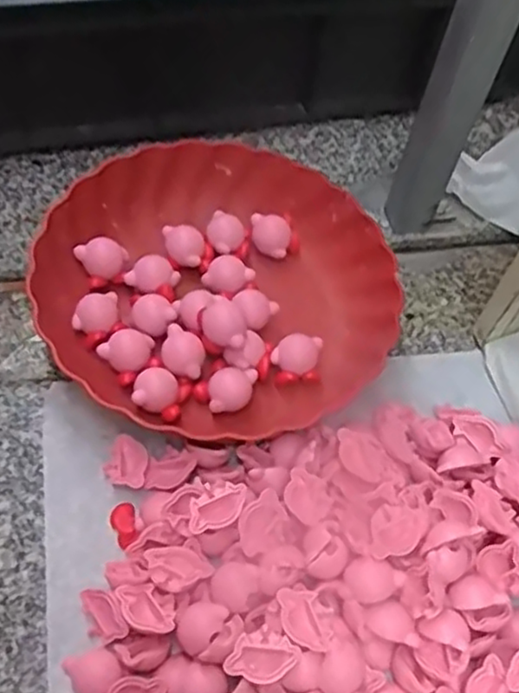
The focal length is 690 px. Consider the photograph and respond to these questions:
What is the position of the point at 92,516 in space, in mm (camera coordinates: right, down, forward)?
(-103, 105, 410)

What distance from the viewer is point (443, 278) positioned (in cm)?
57.0

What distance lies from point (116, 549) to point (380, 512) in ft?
0.516

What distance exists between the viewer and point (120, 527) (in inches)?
15.86

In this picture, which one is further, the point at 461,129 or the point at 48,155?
the point at 48,155

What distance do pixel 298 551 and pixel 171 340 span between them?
0.167 m

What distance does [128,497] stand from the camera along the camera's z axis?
0.417 m

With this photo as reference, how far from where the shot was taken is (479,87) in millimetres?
479

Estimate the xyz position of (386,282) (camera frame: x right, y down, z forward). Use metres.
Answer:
(0.089, -0.043, 0.494)

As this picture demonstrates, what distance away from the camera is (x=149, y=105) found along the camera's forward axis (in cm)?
59.6

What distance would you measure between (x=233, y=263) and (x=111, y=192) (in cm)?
10.6

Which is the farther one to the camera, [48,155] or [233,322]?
[48,155]

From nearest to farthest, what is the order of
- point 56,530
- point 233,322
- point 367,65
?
1. point 56,530
2. point 233,322
3. point 367,65

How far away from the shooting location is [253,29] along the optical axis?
562 millimetres

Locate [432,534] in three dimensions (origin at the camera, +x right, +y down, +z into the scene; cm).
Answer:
(9.9, 10.7, 38.1)

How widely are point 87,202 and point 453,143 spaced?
26.5 cm

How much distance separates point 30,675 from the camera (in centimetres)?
35.2

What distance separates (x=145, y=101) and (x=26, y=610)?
0.414m

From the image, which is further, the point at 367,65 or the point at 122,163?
the point at 367,65

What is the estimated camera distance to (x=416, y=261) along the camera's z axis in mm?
576

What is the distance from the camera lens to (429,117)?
1.686 ft

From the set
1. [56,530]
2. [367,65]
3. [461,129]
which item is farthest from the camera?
[367,65]

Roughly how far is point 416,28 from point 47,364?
0.414m
